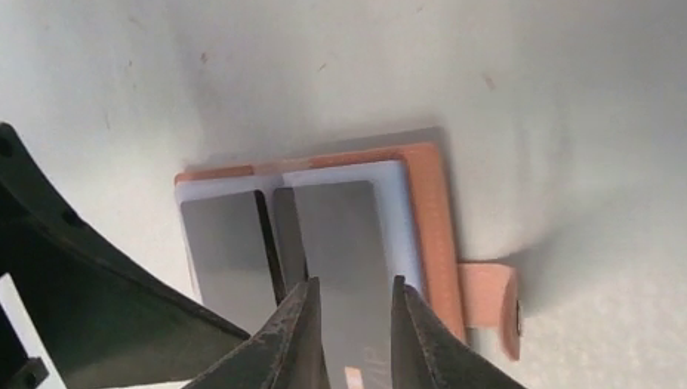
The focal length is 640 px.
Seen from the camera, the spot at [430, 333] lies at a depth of 107 mm.
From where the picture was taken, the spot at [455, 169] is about 204 mm away.
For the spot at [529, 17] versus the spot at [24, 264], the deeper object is the spot at [24, 264].
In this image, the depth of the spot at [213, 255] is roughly 278 mm.
